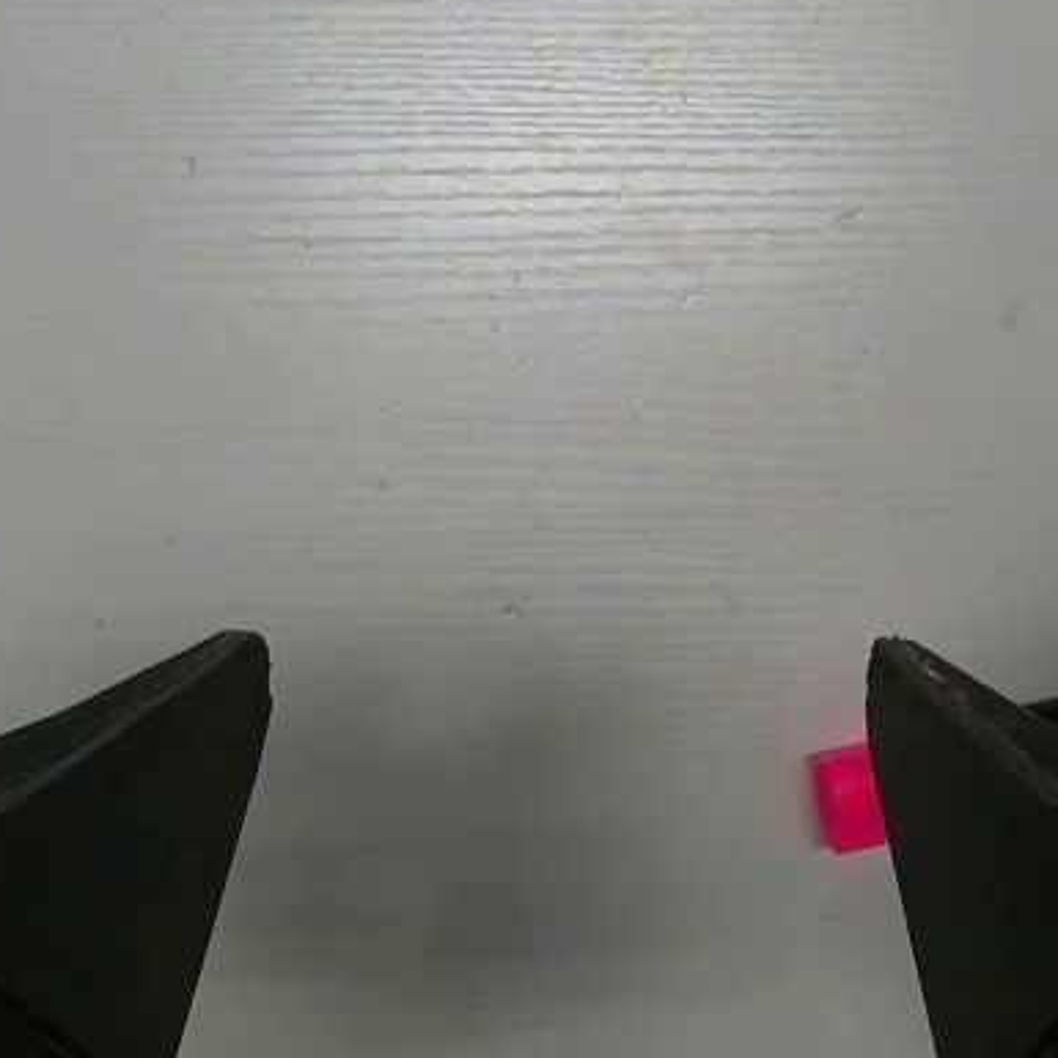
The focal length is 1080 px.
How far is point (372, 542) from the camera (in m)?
0.255
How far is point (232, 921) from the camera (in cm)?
26.3
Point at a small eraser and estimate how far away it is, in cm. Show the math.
Pixel: (850, 812)
Edges: (836, 748), (857, 850)
Apparent span = sqrt((857 - 836)^2 + (850 - 748)^2) = 104 px
Real span ≈ 2.6 cm
Depth = focal length * real span / apparent span = 1080 * 2.6 / 104 = 27.0 cm
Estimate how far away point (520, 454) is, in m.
0.256
